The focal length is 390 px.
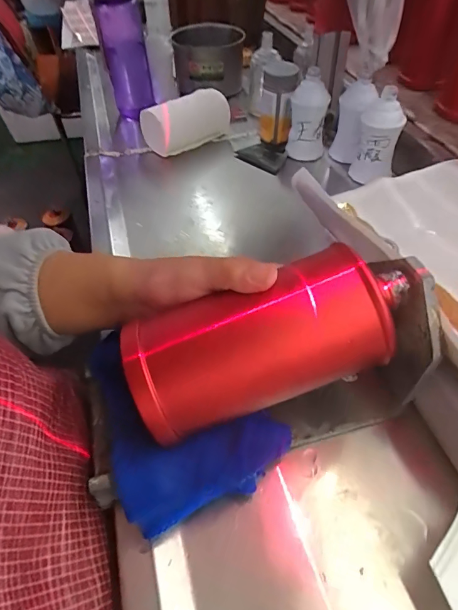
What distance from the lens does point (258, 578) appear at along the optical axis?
26.5 centimetres

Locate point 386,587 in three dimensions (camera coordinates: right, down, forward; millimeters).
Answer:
(102, 183, 256)

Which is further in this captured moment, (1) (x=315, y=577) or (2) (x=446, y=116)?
(2) (x=446, y=116)

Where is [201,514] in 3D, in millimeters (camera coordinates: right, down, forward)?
(-21, 156, 294)

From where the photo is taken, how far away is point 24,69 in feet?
4.126

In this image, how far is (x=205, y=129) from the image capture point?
65.9 cm

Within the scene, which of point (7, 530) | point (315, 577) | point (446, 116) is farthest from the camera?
point (446, 116)

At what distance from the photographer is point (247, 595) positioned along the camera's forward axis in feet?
0.853

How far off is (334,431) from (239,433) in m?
0.092

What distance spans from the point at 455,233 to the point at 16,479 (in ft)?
1.441

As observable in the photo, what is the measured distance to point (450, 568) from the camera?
0.235 m

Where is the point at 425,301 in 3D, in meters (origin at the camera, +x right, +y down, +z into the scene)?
(0.128, -0.002, 0.256)

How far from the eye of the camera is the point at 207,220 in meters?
0.721

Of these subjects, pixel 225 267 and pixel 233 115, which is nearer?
pixel 225 267

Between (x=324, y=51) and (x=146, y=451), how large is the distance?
64.6cm

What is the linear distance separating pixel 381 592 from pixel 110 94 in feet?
2.664

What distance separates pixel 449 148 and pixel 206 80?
45.1 cm

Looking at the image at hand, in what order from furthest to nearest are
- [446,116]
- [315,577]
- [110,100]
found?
[110,100], [446,116], [315,577]

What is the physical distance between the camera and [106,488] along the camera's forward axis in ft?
0.880

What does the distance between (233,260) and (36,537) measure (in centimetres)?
20.9

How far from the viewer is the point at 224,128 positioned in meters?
0.654

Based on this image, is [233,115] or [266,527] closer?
[266,527]

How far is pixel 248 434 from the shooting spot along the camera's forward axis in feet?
0.904
